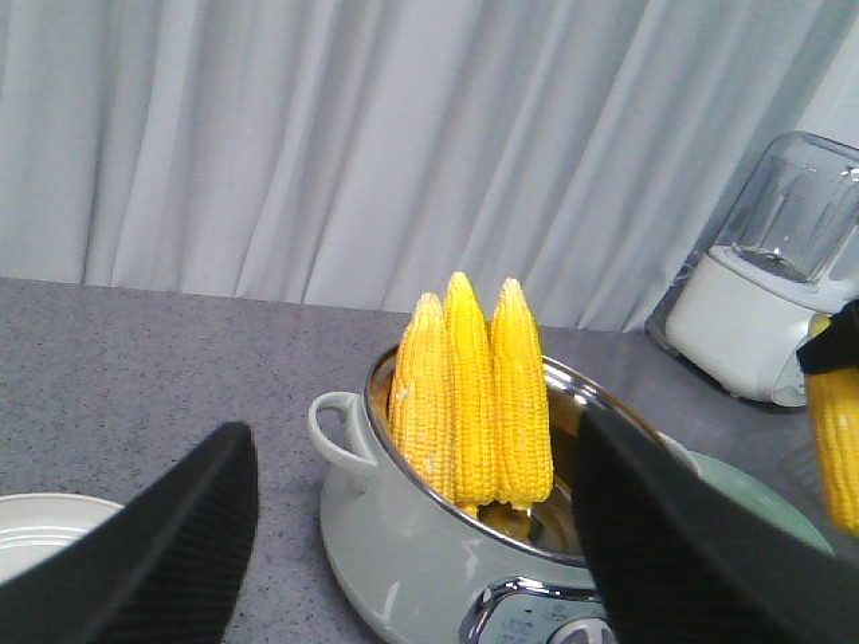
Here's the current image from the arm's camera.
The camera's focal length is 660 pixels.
the fingertips are the origin. camera axes are x right, y down, z forward. where is the corn, in millimeters?

(83, 101, 376)

